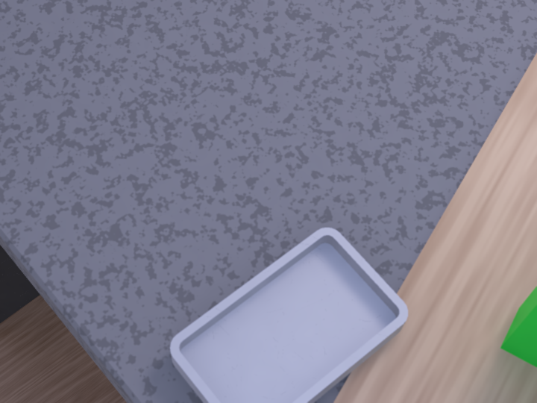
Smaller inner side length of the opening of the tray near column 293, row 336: 1.8 inches
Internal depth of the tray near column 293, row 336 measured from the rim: 0.3 inches
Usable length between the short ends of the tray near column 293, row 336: 3.1 inches
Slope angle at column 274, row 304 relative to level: 0 deg
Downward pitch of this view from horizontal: 63 deg
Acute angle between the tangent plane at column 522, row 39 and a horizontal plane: 0 deg
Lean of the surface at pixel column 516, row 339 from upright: 0 deg
